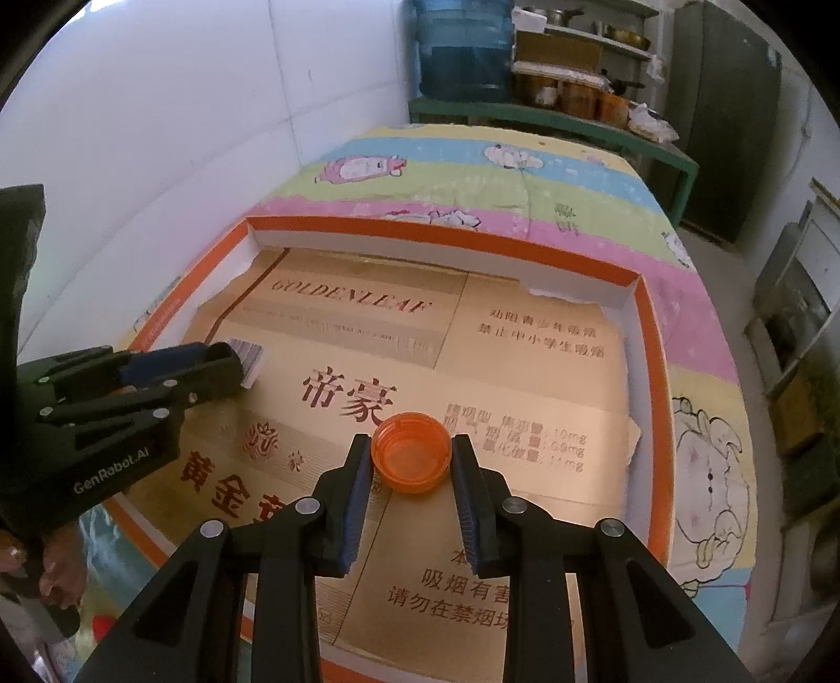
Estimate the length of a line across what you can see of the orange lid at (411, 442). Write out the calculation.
Real size: about 3.0 cm
Edges: (411, 412), (411, 493)
Apparent size = 493 - 412 = 81 px
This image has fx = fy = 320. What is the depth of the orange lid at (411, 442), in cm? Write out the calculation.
Distance = focal length * real size / apparent size = 320 * 3.0 / 81 = 11.9 cm
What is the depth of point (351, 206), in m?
0.283
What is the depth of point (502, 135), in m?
0.439
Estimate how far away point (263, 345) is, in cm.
17.5
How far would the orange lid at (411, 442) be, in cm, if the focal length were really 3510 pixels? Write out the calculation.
Distance = focal length * real size / apparent size = 3510 * 3.0 / 81 = 130.0 cm
